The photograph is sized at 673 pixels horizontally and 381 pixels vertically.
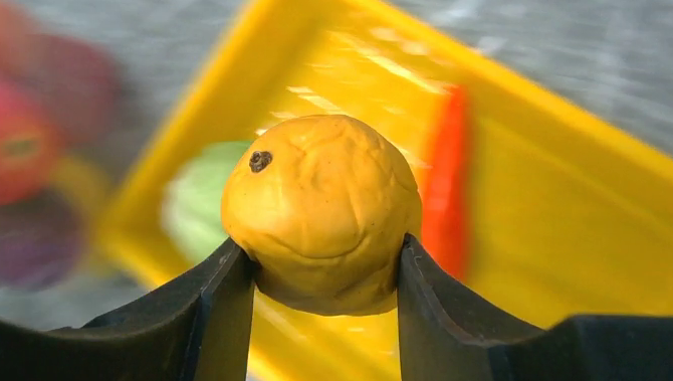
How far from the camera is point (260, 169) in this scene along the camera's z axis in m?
0.12

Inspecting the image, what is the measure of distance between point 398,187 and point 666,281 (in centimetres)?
26.3

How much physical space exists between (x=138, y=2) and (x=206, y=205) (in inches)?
9.82

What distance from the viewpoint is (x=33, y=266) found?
28.9 centimetres

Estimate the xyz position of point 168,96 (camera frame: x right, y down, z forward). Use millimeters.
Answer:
(-147, -83, 383)

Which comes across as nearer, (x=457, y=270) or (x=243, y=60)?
(x=457, y=270)

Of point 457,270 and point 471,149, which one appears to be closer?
point 457,270

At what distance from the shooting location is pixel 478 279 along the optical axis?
0.31 m

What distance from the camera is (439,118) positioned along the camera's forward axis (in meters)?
0.30

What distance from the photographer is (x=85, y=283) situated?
379 millimetres

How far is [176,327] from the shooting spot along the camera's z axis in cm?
7.2

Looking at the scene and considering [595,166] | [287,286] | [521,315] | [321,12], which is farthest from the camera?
[321,12]

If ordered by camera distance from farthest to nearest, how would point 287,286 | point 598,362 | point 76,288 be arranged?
1. point 76,288
2. point 287,286
3. point 598,362

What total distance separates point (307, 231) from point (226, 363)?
1.44 inches

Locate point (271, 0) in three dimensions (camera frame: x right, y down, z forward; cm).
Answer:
(-4.6, -13.5, 30.8)

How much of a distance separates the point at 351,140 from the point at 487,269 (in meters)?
0.22

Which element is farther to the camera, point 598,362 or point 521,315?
point 521,315

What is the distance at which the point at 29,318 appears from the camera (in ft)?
1.27

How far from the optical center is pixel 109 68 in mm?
400

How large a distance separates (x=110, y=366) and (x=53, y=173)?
0.27 meters

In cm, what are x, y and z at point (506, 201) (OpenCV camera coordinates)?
(12.2, 0.8, 31.0)

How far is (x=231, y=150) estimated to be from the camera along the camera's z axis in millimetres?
278

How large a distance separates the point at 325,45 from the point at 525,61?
0.16 metres
